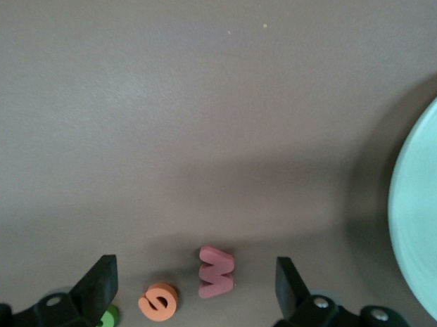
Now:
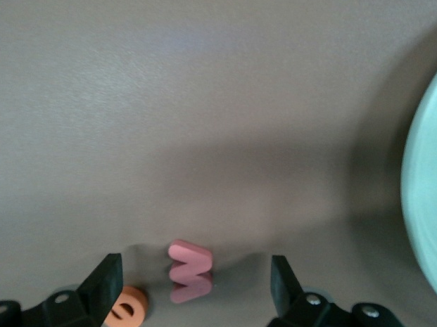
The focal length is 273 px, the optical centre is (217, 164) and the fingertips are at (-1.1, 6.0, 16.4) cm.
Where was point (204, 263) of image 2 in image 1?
[227, 265]
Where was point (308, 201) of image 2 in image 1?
[313, 211]
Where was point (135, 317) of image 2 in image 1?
[168, 309]
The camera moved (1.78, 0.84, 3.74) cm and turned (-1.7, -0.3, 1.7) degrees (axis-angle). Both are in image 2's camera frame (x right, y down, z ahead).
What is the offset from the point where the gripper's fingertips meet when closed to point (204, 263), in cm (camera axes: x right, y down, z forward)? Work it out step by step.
Match in image 1: (227, 265)
Lens distortion: small
With the camera's turn undone = (227, 265) rotated by (1.7, 0.3, -1.7) degrees = (231, 256)
Disparity in x = 231 - 204 = 27 px
Pixels from centre = 231 - 217 = 14 px
Depth = (focal length * move right - pixels from centre * move ahead) / disparity = (273 * 1.78 - 14 * 3.74) / 27 = (485.94 - 52.36) / 27 = 433.58 / 27 = 16.1 cm
Right of the camera = (x - centre x) * depth / focal length = (204 - 217) * 16.1 / 273 = -0.8 cm
Down from the camera = (y - centre y) * depth / focal length = (263 - 164) * 16.1 / 273 = 5.8 cm
From the fingertips = (right, down, depth) - fingertips = (-0.8, 5.8, 16.1) - (-1.1, 6.0, 16.4) = (0.3, -0.2, -0.3) cm
Between the fingers? yes
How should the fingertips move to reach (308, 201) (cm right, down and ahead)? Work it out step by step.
Match in image 1: (313, 211)
Lens distortion: small
With the camera's turn undone = (313, 211) rotated by (1.7, 0.3, -1.7) degrees = (315, 200)
Disparity in x = 315 - 308 = 7 px, too small to triangulate
Depth ≈ 15.3 cm
Right of the camera = (x - centre x) * depth / focal length = (308 - 217) * 15.3 / 273 = 5.1 cm
Down from the camera = (y - centre y) * depth / focal length = (201 - 164) * 15.3 / 273 = 2.1 cm
From the fingertips = (right, down, depth) - fingertips = (5.1, 2.1, 15.3) - (-1.1, 6.0, 16.4) = (6.2, -3.9, -1.1) cm
Between the fingers? no
